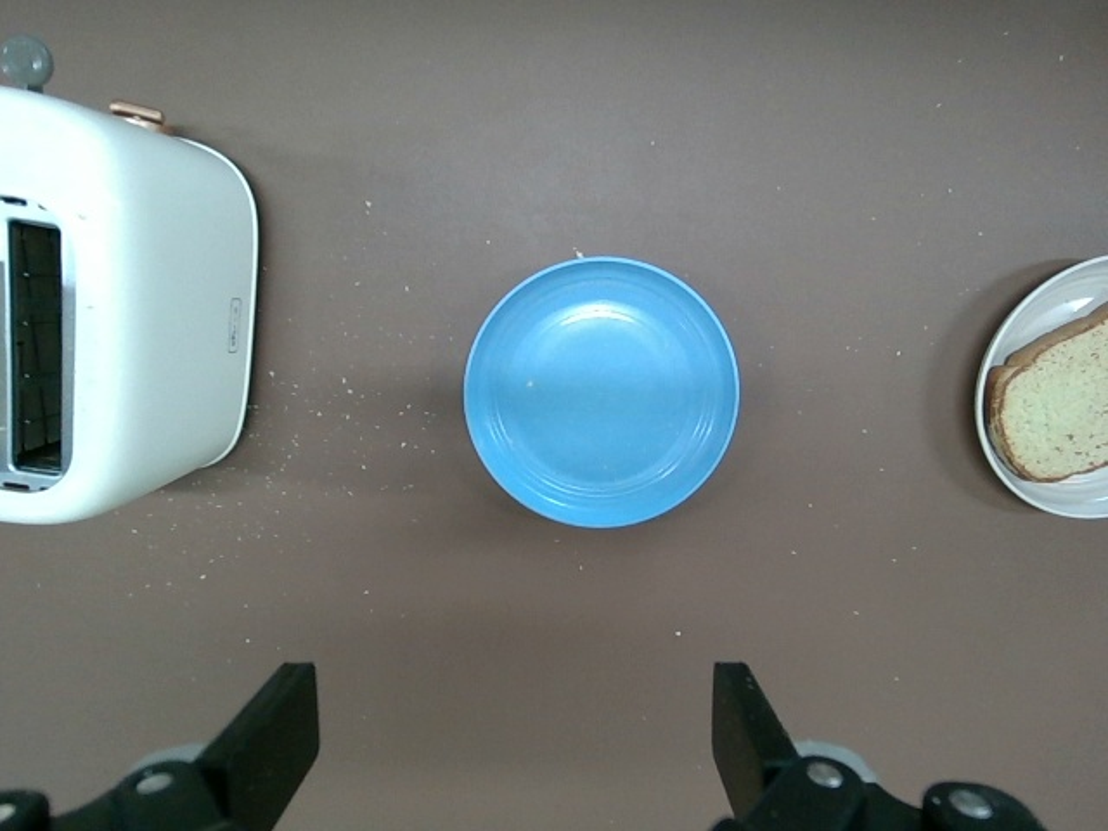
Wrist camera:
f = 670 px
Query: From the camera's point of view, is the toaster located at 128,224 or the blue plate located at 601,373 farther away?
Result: the blue plate
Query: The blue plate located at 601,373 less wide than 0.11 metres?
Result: no
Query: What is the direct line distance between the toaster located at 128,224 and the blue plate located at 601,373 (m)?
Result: 0.303 metres
